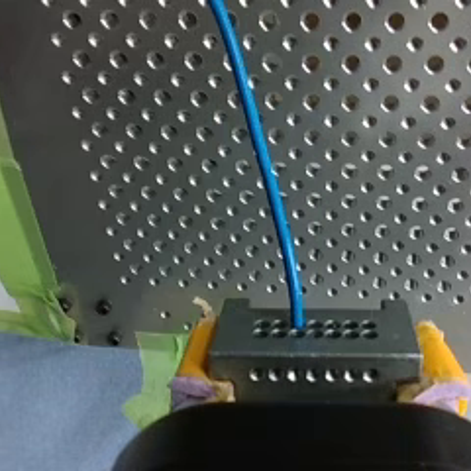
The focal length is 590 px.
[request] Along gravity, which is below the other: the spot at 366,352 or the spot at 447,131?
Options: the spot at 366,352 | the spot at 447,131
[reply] the spot at 447,131
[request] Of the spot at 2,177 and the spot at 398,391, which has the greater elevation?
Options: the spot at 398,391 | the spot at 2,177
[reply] the spot at 398,391
